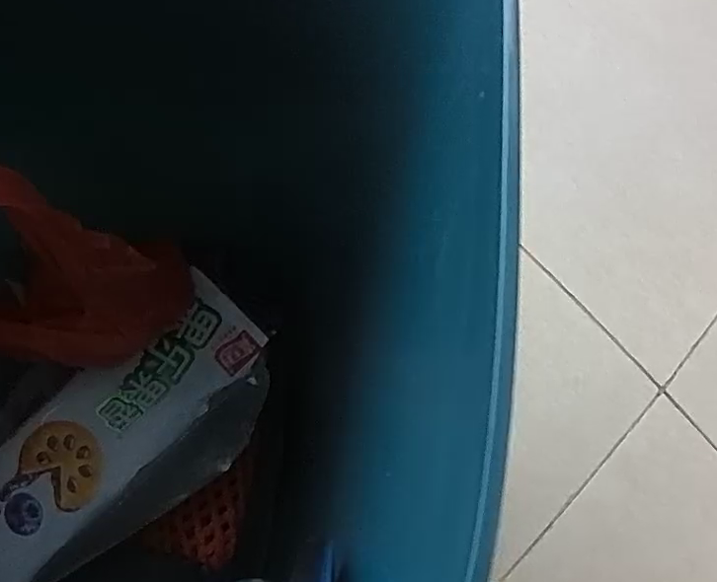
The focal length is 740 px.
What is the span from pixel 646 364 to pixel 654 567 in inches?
5.08

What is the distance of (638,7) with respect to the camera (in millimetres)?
578

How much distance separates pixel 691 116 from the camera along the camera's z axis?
535 mm

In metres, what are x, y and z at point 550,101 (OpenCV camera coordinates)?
(0.138, -0.141, 0.511)

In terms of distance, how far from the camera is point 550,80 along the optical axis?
52.0 centimetres

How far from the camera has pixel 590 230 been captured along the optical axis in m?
0.473

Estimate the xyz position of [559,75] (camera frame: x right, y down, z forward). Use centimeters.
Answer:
(14.9, -16.6, 52.4)

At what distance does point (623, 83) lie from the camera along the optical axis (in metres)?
0.534

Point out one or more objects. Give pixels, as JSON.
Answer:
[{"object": "red plastic bag", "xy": [14, 263]}, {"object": "white snack packet", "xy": [103, 461]}]

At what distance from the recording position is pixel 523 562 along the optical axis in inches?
14.86

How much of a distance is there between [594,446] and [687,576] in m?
0.103

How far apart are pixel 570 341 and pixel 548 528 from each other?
116mm

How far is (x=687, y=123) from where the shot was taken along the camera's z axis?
0.531m

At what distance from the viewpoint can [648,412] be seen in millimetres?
427

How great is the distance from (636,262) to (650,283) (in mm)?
17
